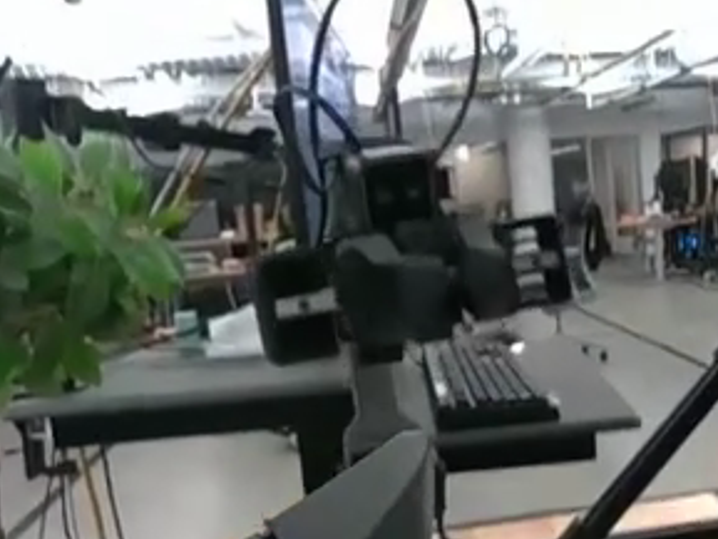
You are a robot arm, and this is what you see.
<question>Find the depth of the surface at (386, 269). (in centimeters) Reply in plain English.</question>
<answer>I'd say 42.5cm.</answer>
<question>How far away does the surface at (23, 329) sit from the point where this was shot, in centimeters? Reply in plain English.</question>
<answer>It's roughly 50.4cm from the lens.</answer>
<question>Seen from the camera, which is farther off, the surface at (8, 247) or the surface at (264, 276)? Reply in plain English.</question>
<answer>The surface at (8, 247), I'd say.</answer>
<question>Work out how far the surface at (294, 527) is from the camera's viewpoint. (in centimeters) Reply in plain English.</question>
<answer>Roughly 7.5cm from the viewpoint.</answer>
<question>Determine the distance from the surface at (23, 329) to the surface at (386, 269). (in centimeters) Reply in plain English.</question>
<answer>Roughly 22.3cm in a straight line.</answer>
